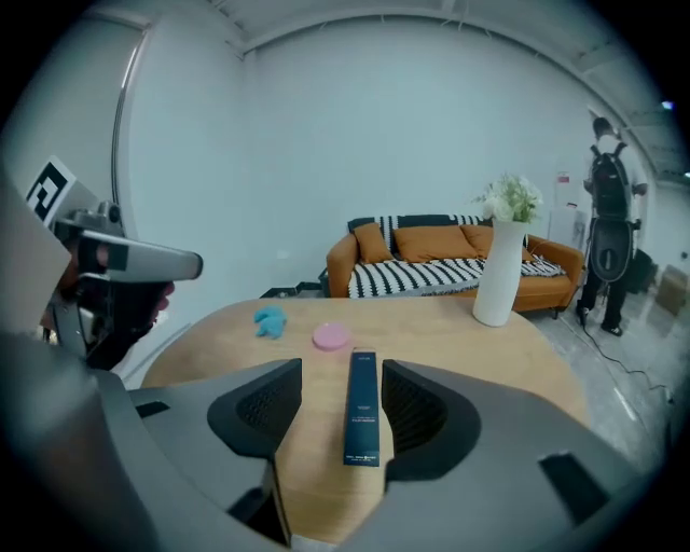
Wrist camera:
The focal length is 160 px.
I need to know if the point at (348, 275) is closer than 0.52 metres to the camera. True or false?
False
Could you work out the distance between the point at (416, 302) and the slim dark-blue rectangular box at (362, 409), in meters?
0.329 metres
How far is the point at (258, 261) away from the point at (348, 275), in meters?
0.972 metres
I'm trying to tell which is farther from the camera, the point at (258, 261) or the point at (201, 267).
The point at (258, 261)
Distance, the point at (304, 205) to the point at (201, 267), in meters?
1.320 metres
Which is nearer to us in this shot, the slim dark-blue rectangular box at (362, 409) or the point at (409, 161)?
The slim dark-blue rectangular box at (362, 409)
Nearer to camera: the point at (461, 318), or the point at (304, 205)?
The point at (461, 318)
